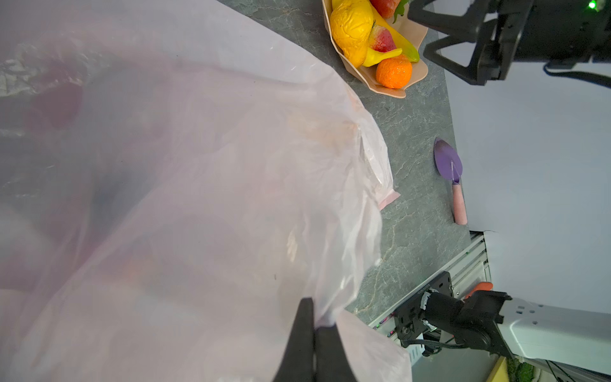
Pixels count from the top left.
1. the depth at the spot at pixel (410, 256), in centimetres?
approximately 45.7 cm
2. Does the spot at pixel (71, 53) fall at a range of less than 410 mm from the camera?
yes
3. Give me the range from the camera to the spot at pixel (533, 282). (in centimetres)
approximately 56.6 cm
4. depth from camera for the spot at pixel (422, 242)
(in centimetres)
approximately 48.2 cm
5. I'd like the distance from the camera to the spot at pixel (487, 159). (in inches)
approximately 22.3 in
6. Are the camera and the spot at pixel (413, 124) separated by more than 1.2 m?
no
